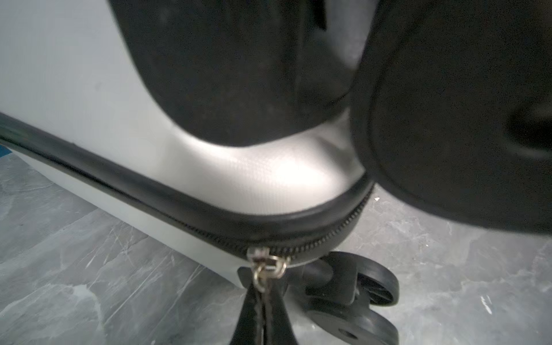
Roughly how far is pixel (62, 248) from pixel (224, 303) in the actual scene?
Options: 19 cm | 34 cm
19 cm
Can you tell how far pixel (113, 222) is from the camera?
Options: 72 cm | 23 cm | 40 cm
23 cm
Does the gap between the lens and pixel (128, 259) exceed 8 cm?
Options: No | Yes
Yes
